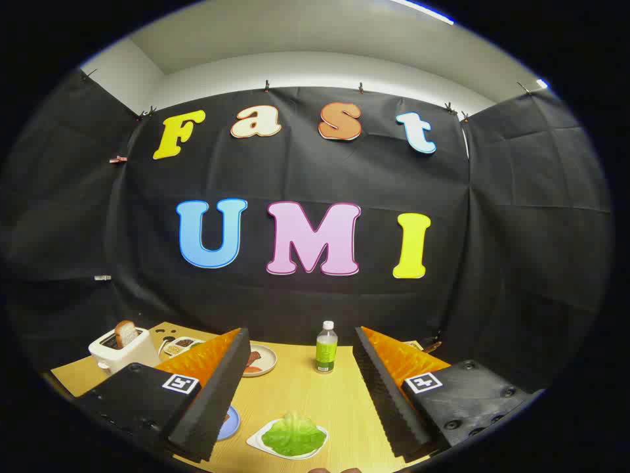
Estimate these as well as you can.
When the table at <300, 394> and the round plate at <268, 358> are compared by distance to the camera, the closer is the table.
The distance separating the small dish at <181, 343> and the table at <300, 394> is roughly 0.506 m.
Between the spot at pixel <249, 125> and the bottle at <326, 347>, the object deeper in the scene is the spot at pixel <249, 125>.
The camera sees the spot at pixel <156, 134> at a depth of 0.857 m.
